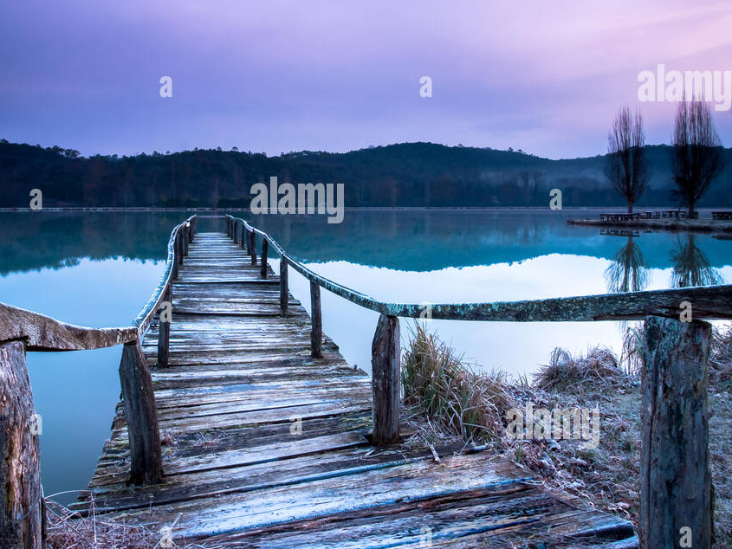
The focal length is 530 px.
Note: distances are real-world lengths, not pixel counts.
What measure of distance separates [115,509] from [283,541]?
3.16 feet

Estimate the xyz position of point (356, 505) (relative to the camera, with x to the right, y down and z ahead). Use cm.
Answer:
(-7, 123, 294)

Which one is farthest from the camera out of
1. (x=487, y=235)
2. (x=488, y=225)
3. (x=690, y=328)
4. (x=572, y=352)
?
(x=488, y=225)

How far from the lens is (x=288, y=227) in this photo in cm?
4932

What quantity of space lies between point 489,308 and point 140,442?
6.96ft

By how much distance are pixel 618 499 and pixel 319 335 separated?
316 cm

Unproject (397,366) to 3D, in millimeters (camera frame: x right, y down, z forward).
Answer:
(190, 619, 3701)

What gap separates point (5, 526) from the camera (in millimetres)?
1401

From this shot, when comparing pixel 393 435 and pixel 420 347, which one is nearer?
pixel 393 435

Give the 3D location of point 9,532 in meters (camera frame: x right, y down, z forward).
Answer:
(-0.99, 0.72, 1.41)

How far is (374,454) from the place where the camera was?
11.9ft

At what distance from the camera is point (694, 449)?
1869 mm

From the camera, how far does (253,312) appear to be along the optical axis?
8.42 m

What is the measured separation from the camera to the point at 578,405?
661 cm

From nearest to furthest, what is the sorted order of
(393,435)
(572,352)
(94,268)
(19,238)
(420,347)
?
(393,435)
(420,347)
(572,352)
(94,268)
(19,238)

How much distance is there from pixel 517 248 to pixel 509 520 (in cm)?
3603

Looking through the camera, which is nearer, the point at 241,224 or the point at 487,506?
the point at 487,506

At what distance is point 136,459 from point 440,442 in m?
1.99

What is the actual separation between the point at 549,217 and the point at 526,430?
268ft

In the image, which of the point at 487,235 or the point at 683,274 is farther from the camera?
the point at 487,235

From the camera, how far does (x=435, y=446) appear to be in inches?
147

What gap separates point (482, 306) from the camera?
2890 millimetres

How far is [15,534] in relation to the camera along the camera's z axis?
1418 millimetres
